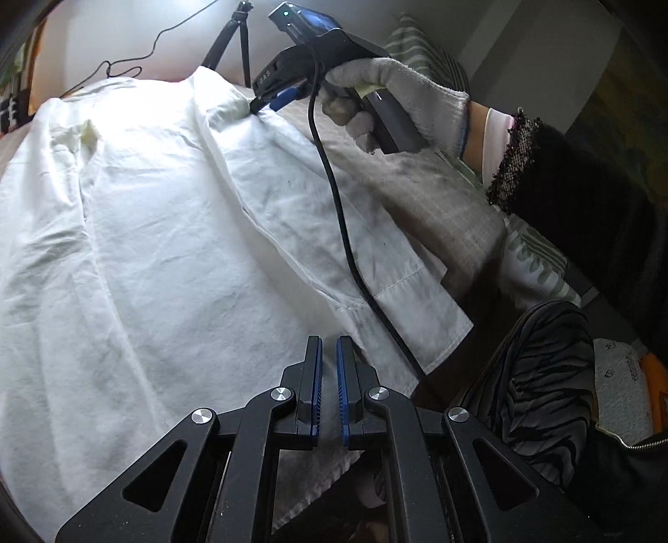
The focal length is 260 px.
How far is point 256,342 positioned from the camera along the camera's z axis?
0.374 feet

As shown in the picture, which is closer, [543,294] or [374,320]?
[374,320]

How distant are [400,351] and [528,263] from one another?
0.581 m

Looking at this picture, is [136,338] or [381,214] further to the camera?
[381,214]

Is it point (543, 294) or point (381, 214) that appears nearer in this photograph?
point (381, 214)

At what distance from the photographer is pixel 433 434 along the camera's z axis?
61mm

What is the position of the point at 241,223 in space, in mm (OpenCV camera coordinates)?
(-55, -34, 152)

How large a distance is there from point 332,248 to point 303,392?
0.323ft

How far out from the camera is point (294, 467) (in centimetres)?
8.8

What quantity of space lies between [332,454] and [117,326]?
0.117 meters

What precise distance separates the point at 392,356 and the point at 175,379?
0.112m

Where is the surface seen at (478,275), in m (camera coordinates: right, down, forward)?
(0.176, -0.001, 0.265)

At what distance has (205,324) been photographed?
109mm

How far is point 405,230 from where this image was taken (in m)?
0.238

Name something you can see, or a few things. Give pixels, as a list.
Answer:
- grey knitted glove (401, 100)

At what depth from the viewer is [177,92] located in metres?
0.243

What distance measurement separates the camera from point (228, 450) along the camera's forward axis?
0.062m

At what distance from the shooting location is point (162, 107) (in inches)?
8.10
